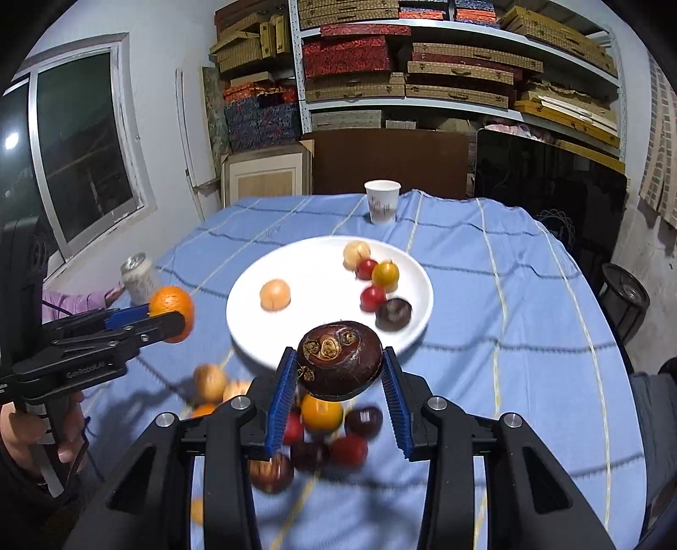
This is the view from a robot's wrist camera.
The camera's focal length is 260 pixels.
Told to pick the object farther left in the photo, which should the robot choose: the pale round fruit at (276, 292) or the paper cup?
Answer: the pale round fruit
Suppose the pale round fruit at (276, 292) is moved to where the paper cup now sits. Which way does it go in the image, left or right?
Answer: right
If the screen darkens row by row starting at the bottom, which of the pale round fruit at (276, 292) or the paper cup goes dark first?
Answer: the pale round fruit
